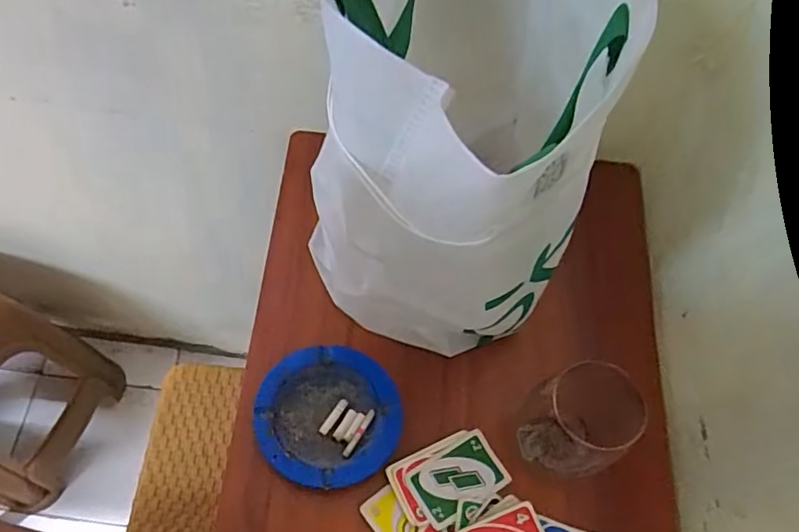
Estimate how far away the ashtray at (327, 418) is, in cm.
51.9
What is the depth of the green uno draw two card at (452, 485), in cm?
50.5
